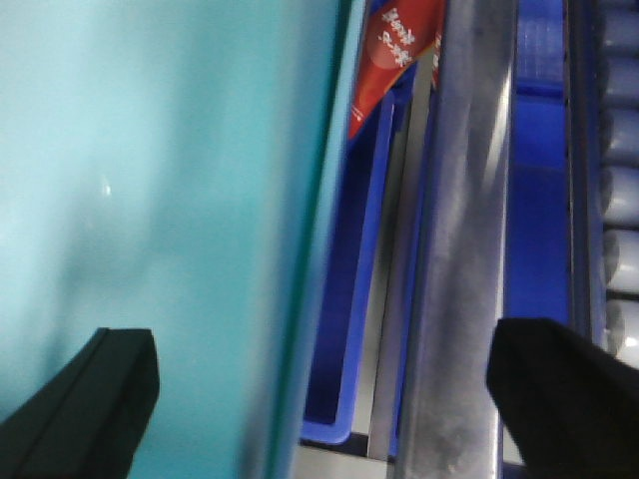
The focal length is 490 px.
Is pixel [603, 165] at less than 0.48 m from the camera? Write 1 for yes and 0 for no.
1
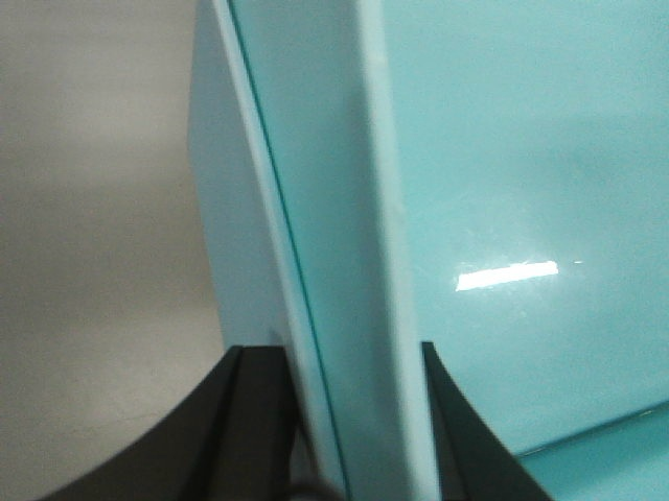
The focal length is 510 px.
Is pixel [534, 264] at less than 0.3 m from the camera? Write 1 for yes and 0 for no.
1
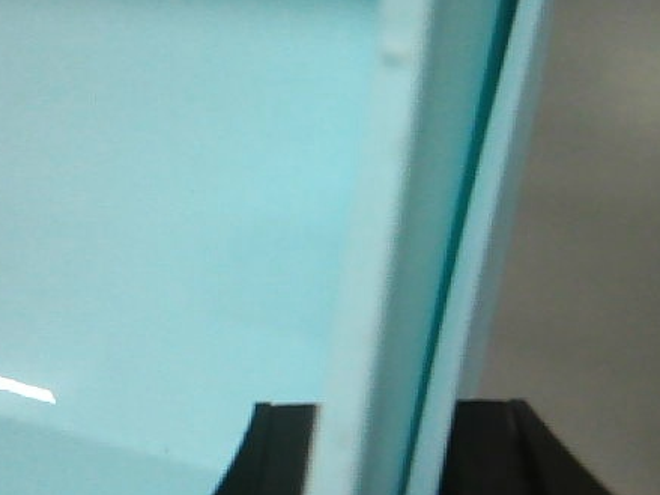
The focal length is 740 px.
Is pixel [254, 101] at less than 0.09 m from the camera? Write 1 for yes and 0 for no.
0
